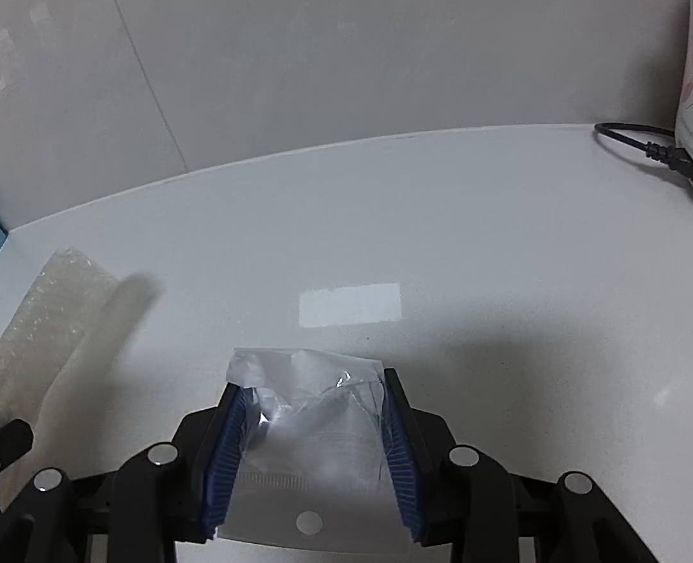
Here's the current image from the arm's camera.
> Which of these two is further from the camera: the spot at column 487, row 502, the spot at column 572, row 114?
spot at column 572, row 114
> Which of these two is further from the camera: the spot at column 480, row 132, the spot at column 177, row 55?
spot at column 480, row 132
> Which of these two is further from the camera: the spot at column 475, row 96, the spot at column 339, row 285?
spot at column 475, row 96
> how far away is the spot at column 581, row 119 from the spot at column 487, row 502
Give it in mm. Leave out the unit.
372
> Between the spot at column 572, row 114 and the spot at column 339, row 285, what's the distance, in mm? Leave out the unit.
283
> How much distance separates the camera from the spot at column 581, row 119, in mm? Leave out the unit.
307
